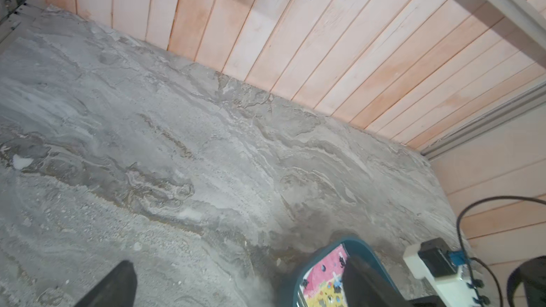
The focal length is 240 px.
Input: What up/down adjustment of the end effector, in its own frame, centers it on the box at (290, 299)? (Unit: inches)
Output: 8.7 down
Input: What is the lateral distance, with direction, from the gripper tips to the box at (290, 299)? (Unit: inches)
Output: 2.5 right
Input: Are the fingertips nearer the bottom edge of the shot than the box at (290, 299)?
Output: no
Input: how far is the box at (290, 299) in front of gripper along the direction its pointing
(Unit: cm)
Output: 11.5
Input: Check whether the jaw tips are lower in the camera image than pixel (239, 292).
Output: no
